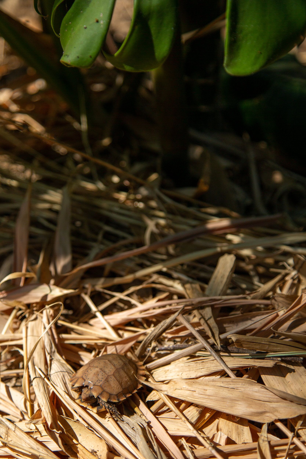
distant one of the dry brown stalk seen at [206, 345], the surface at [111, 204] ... The surface at [111, 204]
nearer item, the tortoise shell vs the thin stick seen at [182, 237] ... The tortoise shell
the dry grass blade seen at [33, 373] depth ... 32.8 cm
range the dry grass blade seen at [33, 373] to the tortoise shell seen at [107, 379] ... 6.4 cm
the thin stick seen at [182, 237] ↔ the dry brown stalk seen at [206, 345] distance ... 11.4 cm
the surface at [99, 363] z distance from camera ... 32.0 cm
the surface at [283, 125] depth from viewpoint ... 51.4 cm
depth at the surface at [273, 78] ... 54.8 cm
